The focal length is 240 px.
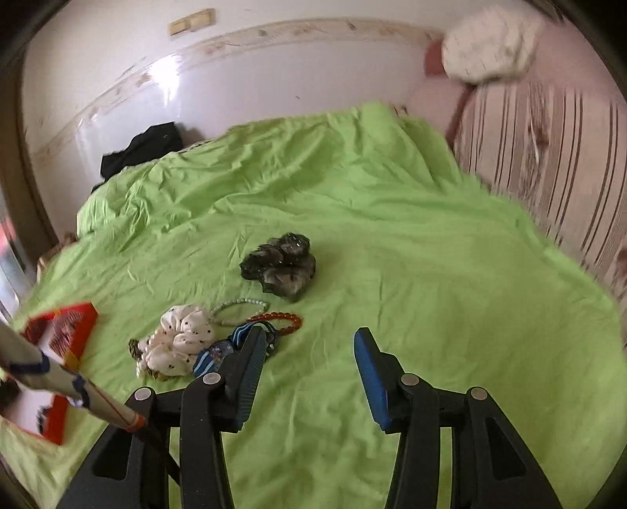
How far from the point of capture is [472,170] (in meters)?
0.427

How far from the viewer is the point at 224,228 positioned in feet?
1.509

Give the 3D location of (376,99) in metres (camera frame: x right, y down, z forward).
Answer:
(0.235, -0.601, 0.665)

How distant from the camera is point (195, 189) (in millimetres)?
488

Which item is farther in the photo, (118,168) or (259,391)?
(118,168)

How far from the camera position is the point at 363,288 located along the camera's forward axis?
0.284 meters

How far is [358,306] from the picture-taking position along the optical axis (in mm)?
262

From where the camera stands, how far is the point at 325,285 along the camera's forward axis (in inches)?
11.88

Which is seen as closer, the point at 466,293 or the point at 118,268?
the point at 466,293

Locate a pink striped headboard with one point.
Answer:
(549, 145)

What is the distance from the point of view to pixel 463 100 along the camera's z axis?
403 mm

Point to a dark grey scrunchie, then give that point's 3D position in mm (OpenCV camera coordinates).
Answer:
[282, 266], at (-32, -4, 290)

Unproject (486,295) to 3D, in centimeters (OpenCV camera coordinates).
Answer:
(21.3, 2.9, 23.1)

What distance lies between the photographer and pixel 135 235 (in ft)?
1.637

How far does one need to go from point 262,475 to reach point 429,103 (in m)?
0.875

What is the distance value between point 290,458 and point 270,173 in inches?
19.91

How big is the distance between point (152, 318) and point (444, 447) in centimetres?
37.1

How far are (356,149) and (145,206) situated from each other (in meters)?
0.531
